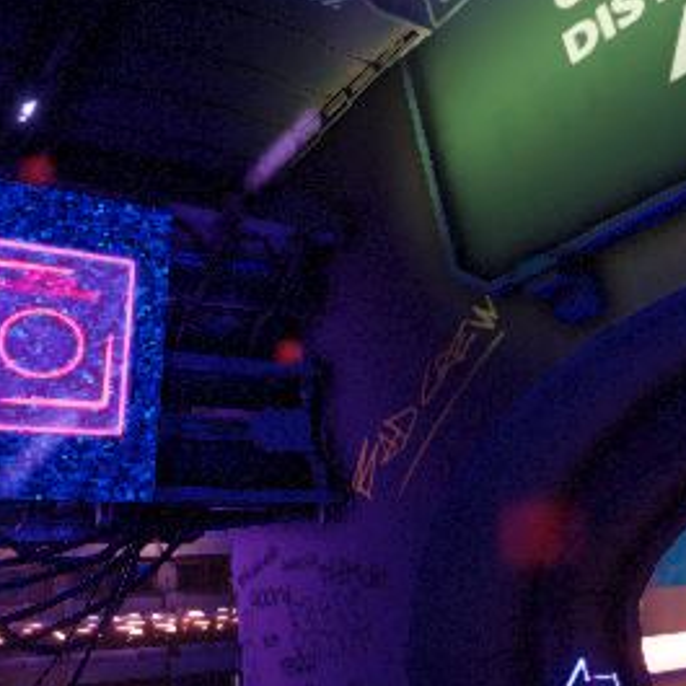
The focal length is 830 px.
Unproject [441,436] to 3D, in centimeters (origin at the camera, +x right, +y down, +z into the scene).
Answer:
(131, 132, 1294)

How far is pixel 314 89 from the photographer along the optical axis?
1150 centimetres

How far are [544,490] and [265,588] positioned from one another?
5.55 metres

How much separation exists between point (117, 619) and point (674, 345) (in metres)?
27.6

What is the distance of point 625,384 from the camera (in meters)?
12.5

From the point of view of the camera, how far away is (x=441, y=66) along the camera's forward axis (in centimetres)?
1261

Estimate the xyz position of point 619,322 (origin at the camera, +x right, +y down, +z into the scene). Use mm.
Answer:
(3197, -312, 10866)

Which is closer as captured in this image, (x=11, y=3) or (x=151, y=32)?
(x=11, y=3)

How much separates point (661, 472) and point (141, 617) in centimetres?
2604

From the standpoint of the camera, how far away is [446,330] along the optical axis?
13.0 meters

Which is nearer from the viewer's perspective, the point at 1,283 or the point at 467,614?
the point at 1,283

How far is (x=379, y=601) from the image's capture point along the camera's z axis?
1367 centimetres

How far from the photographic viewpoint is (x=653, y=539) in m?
15.6

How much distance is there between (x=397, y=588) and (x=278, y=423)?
10.1 feet

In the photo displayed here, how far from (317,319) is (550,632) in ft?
20.7

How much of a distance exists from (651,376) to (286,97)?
6372 mm

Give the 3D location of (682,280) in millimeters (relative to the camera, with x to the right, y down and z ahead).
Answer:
(3699, -768, 10313)

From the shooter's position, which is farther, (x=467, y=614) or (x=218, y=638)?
(x=218, y=638)

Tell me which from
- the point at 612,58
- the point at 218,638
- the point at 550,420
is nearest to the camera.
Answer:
the point at 612,58

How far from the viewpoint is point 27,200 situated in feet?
35.6

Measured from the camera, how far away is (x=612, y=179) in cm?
1031

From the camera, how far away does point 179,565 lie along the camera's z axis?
37.3 m

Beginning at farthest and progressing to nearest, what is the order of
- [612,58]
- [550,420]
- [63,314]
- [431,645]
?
1. [431,645]
2. [550,420]
3. [63,314]
4. [612,58]
